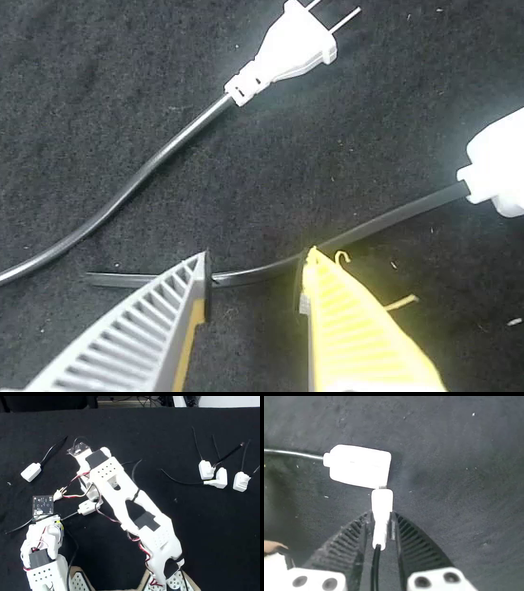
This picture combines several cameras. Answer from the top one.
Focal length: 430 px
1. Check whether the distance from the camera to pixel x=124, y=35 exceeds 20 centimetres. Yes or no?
no
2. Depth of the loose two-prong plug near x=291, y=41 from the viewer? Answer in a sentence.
Measured from the camera, the loose two-prong plug near x=291, y=41 is 14.8 centimetres away.
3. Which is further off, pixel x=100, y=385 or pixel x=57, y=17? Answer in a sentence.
From the camera's viewpoint, the farther of pixel x=100, y=385 and pixel x=57, y=17 is pixel x=57, y=17.
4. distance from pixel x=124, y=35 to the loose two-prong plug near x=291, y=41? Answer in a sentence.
The actual distance between pixel x=124, y=35 and the loose two-prong plug near x=291, y=41 is close to 6.8 centimetres.
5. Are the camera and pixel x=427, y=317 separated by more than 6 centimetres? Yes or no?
yes
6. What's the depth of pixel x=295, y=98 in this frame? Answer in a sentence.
Relative to the camera, pixel x=295, y=98 sits at a depth of 15.6 centimetres.
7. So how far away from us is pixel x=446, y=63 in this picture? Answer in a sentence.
Pixel x=446, y=63 sits 15.2 centimetres from the camera.
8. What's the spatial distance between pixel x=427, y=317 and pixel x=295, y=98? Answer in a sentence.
The 3D distance between pixel x=427, y=317 and pixel x=295, y=98 comes to 8.5 centimetres.
